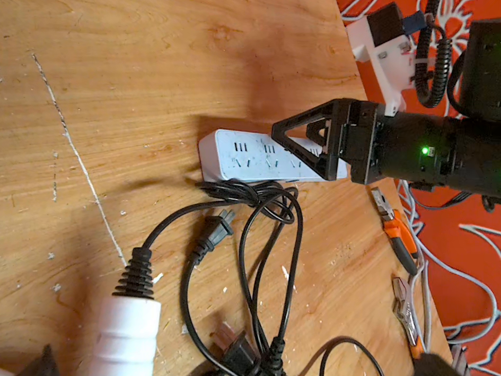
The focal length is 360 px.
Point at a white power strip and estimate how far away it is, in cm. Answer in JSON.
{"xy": [241, 156], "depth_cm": 32.8}
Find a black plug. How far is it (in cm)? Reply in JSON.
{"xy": [216, 230], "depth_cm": 29.9}
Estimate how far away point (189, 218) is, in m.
0.302
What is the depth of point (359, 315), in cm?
45.5
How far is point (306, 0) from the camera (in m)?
0.579
